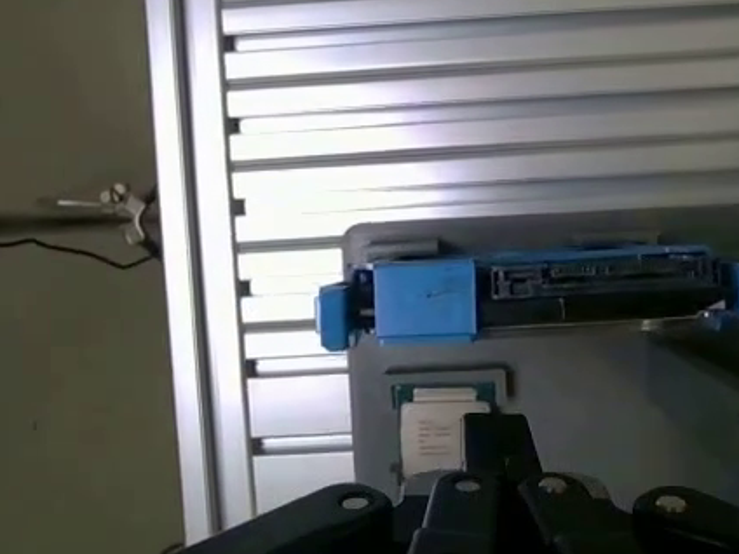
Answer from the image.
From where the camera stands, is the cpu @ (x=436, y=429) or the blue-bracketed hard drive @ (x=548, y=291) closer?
blue-bracketed hard drive

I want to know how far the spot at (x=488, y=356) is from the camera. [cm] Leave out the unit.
32.8

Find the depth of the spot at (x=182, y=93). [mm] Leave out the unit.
342

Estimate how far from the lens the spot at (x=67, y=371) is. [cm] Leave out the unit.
126.5

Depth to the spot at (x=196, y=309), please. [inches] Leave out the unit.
13.8

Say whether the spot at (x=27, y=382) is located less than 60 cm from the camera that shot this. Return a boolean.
False

